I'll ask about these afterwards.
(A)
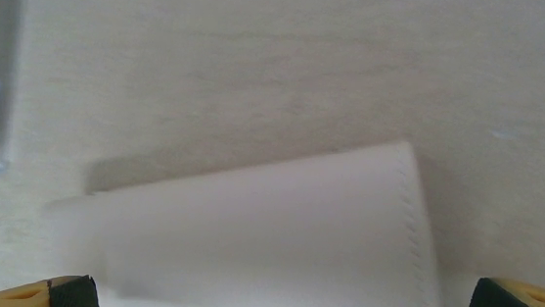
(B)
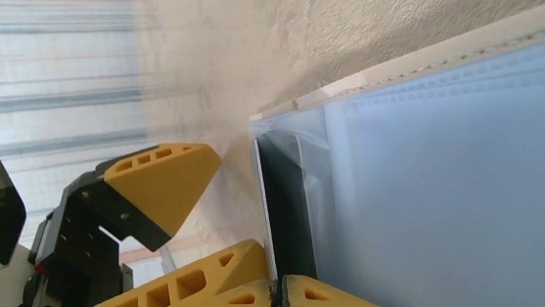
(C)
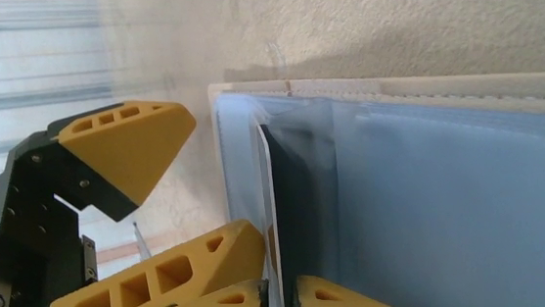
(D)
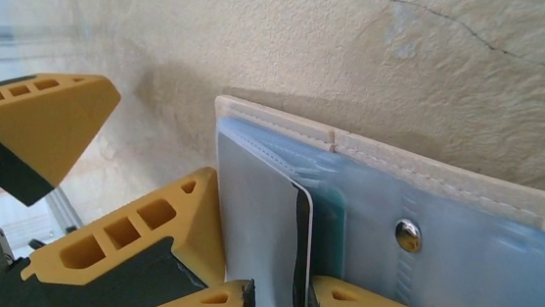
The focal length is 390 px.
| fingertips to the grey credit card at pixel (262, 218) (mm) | 24 |
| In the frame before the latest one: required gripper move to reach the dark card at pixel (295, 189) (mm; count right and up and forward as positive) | [4, 18, 20] |
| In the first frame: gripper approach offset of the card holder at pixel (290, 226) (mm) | 17 |
